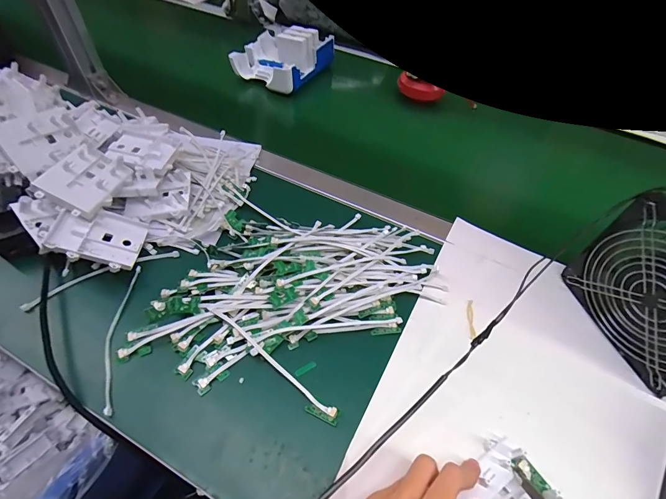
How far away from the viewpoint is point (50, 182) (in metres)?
0.35

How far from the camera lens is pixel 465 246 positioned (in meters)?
0.45

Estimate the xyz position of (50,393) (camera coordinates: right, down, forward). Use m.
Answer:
(-0.499, 0.255, 0.620)

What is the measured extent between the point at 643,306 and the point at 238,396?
38.9cm

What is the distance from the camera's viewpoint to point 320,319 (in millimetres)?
359

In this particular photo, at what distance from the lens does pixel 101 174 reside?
39.0 centimetres

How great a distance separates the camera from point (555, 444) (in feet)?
1.04

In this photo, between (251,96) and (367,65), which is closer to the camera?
(251,96)

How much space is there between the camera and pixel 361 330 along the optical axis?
37.0 centimetres

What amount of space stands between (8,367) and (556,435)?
2.689ft

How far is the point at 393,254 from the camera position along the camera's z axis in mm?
418

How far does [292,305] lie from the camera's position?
1.196 ft

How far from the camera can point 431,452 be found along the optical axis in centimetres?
30.7

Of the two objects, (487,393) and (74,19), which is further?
(74,19)

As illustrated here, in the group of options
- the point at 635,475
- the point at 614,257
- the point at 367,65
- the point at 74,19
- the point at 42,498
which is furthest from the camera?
the point at 367,65

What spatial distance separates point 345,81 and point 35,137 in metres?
0.59

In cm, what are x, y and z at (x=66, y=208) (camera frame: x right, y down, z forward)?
(-27.2, -4.2, 36.0)

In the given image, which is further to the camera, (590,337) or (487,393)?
(590,337)

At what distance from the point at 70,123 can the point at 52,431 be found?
1.810 ft

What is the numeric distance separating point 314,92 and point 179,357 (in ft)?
1.86

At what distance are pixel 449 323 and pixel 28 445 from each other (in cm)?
69.9

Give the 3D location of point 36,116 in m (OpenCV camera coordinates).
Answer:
(-0.331, -0.149, 0.394)

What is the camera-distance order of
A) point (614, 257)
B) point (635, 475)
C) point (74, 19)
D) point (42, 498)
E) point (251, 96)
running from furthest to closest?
point (251, 96), point (74, 19), point (42, 498), point (614, 257), point (635, 475)
